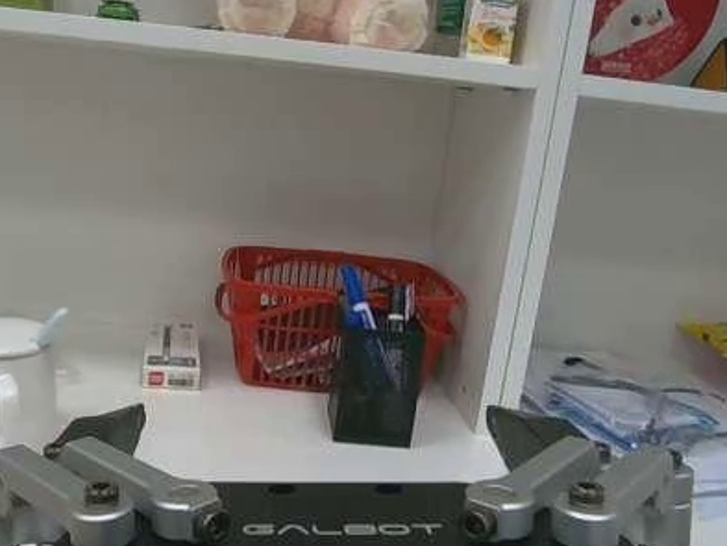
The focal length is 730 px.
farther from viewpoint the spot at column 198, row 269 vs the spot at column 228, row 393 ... the spot at column 198, row 269
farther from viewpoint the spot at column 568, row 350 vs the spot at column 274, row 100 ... the spot at column 568, row 350
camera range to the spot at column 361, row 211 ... 88.9 cm
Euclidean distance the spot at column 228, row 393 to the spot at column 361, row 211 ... 28.8 cm
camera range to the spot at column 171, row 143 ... 82.8 cm
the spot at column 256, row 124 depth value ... 83.9 cm
